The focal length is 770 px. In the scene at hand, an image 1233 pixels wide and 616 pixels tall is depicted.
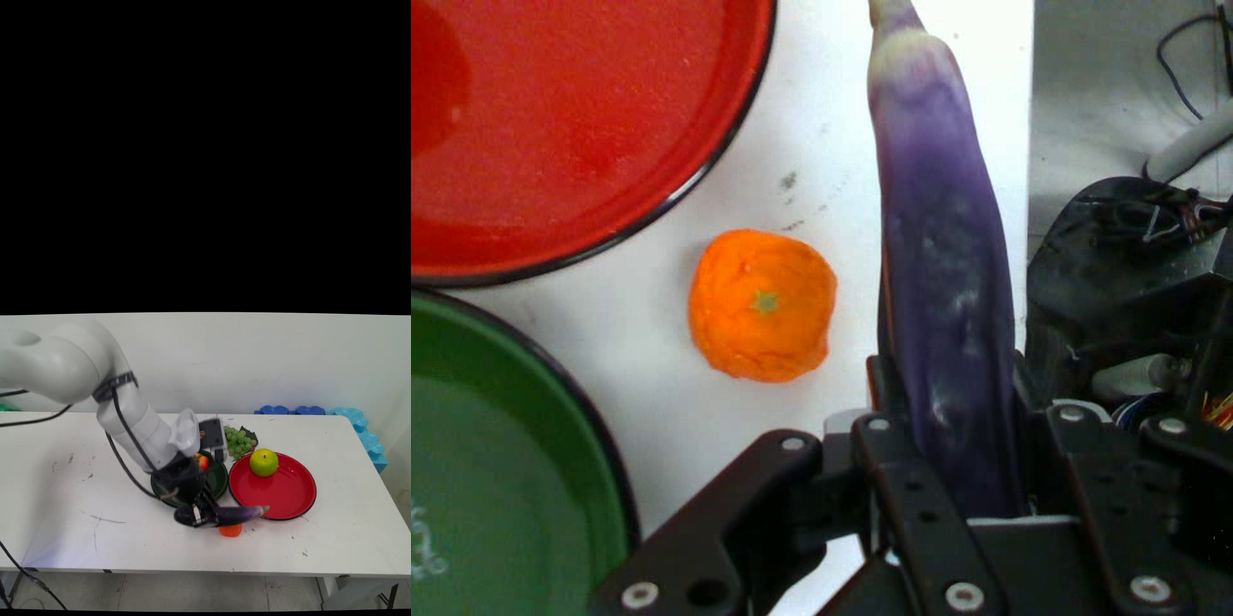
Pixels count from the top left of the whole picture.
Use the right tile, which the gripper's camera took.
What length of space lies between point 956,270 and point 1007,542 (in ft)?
0.24

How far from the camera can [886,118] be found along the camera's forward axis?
7.51 inches

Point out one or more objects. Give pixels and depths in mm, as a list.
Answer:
- eggplant (943,321): 170 mm
- green plate (502,488): 302 mm
- red plate (566,127): 343 mm
- orange fruit (760,304): 281 mm

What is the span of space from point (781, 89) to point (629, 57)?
70 millimetres

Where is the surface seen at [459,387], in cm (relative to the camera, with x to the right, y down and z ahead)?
(-14.1, 3.1, 30.5)

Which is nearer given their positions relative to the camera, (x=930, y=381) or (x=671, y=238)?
(x=930, y=381)

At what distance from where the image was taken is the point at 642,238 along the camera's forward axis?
1.107 ft

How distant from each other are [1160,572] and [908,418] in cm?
7.1

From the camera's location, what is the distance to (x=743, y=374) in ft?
0.97

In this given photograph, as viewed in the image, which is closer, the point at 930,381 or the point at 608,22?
the point at 930,381

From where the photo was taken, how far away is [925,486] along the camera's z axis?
0.392ft

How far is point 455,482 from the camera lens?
30.1 cm

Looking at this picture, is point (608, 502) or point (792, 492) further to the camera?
point (608, 502)

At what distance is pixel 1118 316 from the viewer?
0.72 m

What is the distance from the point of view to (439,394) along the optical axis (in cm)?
30.5

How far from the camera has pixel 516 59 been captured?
0.35m

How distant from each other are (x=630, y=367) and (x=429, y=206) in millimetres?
109

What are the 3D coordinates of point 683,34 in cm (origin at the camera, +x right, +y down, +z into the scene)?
(-6.3, -12.5, 35.7)
